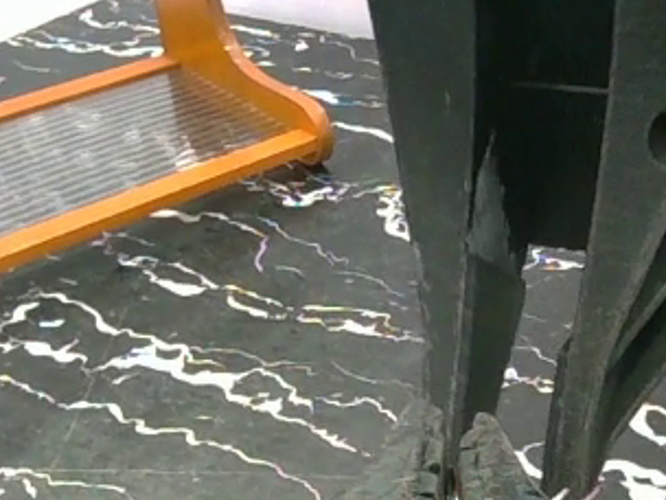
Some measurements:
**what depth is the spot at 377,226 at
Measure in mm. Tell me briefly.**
About 538mm.

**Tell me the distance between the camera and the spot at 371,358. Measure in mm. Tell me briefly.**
I'd estimate 441mm.

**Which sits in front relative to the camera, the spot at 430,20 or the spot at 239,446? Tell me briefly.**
Pretty sure it's the spot at 430,20.

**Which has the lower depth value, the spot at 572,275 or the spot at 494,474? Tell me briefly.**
Pretty sure it's the spot at 494,474.

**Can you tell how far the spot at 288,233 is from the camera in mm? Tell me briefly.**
Roughly 542mm.

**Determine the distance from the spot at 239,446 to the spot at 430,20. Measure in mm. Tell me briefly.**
The distance is about 269mm.

